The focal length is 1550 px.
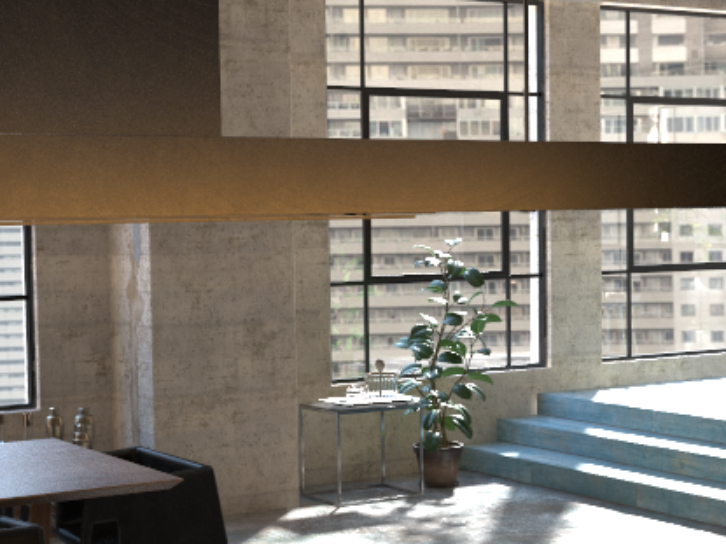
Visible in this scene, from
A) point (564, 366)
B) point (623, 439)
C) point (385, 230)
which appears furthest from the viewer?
point (564, 366)

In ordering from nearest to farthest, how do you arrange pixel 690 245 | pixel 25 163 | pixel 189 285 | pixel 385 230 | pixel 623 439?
1. pixel 25 163
2. pixel 189 285
3. pixel 623 439
4. pixel 385 230
5. pixel 690 245

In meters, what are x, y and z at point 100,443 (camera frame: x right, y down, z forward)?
(-1.53, 1.00, 9.03)

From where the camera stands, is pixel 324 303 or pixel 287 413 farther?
pixel 324 303

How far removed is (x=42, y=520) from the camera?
554 cm

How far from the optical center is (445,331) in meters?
10.4

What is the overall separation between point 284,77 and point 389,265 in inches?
67.3

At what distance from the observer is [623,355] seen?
11.2 m

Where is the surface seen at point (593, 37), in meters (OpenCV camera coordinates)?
(1.61, -1.64, 10.92)

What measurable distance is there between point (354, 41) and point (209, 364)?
8.13 feet

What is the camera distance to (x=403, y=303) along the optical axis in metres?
10.2

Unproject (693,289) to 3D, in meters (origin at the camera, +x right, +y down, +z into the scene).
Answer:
(2.46, 0.13, 11.59)

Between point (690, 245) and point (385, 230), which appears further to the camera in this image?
point (690, 245)

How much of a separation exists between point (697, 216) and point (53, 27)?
10.2 meters

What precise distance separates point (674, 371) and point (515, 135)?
7.23ft

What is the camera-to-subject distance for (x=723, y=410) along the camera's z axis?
31.7 ft

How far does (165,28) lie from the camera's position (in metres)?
1.84

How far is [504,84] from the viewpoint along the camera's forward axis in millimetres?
10615

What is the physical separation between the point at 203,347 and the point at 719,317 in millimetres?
4681

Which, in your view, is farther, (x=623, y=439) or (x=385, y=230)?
(x=385, y=230)

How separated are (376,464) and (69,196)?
8.46 meters

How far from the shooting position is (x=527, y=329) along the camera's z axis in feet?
35.3

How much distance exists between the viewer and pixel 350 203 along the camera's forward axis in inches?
74.6
